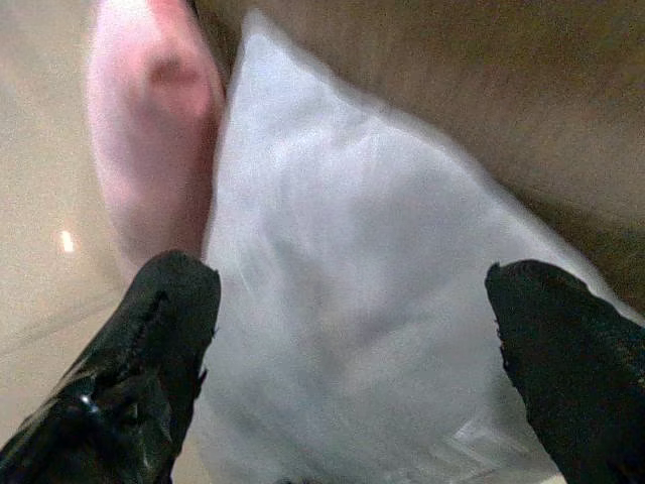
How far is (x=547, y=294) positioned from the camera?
8.1 centimetres

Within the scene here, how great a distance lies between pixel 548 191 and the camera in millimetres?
171

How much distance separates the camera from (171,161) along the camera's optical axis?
0.321 metres

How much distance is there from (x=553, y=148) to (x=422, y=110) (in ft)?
0.195

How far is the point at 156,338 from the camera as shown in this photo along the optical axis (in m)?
0.069

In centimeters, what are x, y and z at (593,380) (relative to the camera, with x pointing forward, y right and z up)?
(6.8, 4.5, -2.4)

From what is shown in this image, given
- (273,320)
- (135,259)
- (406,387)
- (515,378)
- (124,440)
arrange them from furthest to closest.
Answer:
(135,259) > (273,320) > (406,387) > (515,378) > (124,440)

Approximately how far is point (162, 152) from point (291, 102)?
0.151 metres

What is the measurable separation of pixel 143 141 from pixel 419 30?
209 mm

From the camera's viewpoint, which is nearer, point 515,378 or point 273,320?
point 515,378

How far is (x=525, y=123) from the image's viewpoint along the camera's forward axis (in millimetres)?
177

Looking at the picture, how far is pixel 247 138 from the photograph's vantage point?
210 mm

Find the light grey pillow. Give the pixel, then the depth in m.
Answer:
[363,304], 0.174 m

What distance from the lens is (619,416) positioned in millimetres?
64

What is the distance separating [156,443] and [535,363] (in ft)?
0.242

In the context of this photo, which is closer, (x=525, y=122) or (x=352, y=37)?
(x=525, y=122)

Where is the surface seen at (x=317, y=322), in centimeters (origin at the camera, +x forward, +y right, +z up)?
(18.9, -0.2, -3.9)

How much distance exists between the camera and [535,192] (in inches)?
6.80
